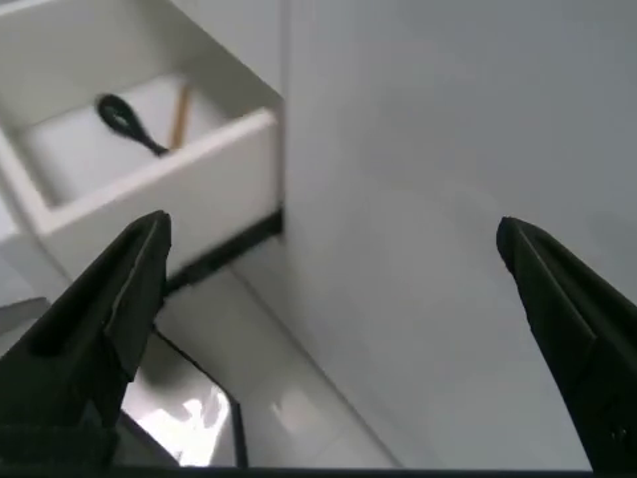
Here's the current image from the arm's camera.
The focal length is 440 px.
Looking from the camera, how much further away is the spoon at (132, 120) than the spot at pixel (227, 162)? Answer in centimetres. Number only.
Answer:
19.0
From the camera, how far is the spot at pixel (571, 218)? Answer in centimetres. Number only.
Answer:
19.4
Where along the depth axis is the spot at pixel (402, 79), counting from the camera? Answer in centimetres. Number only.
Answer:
22.6
